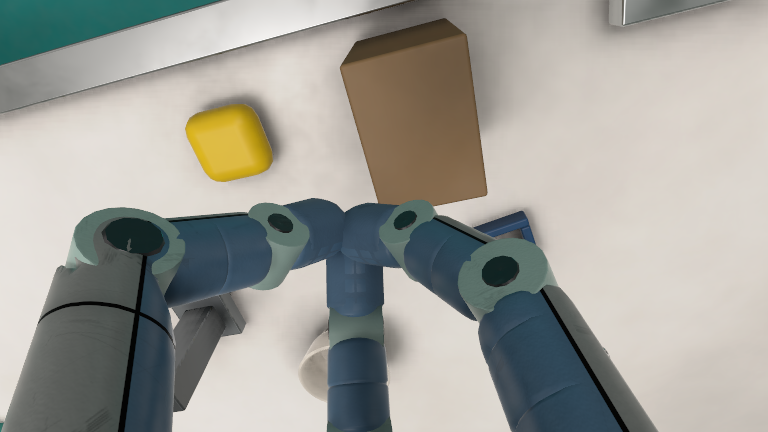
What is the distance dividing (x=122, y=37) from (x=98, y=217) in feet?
0.846

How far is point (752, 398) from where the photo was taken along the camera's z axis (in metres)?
0.457

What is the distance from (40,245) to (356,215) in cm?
40.2

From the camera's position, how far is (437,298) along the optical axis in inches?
15.50

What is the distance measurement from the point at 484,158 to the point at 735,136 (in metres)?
0.187

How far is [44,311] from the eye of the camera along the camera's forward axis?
61mm

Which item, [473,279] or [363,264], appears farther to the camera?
[363,264]

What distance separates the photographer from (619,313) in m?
0.398

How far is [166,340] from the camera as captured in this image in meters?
0.064

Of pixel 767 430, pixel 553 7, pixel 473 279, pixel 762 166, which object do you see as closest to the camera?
pixel 473 279

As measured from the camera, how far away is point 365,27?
0.274 metres

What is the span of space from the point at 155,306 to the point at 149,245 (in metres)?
0.013

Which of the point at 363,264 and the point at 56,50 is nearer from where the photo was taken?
the point at 363,264

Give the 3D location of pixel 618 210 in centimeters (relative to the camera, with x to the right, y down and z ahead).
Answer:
(19.7, -0.5, 34.0)

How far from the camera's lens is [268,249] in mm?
94

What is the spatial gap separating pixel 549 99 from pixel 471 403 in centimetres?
35.3

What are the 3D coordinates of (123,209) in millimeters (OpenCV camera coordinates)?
(-49, -1, 77)

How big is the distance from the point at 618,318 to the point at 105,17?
1.322 meters

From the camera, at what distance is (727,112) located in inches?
11.68

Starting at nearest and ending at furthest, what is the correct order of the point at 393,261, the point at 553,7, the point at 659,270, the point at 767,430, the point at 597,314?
the point at 393,261 < the point at 553,7 < the point at 659,270 < the point at 597,314 < the point at 767,430

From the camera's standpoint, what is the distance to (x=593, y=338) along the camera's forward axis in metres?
0.062

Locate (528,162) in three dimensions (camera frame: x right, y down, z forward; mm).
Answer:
(114, -42, 320)
